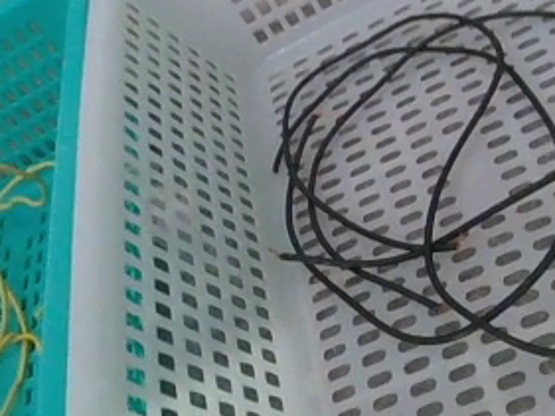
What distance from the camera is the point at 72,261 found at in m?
0.274

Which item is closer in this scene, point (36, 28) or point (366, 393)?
point (366, 393)

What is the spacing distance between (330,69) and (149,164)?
140 mm

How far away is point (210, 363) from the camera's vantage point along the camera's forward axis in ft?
0.931

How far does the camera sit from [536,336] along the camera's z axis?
0.284m

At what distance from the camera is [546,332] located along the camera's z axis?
283 millimetres

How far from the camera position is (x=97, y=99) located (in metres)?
0.326

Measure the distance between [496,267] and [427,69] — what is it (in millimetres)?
120

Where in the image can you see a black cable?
(467, 196)

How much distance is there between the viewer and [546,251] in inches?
11.76

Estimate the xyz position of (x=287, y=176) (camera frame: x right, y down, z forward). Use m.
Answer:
(0.005, -0.016, 0.390)

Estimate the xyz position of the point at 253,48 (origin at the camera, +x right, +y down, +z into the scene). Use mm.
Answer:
(-14, -93, 442)

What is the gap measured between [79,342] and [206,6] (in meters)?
0.233

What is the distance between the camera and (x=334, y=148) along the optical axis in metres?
0.383

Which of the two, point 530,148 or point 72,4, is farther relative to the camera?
point 72,4

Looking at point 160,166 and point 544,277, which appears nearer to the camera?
point 544,277

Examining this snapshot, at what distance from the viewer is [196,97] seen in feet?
1.275

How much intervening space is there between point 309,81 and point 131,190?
149 mm
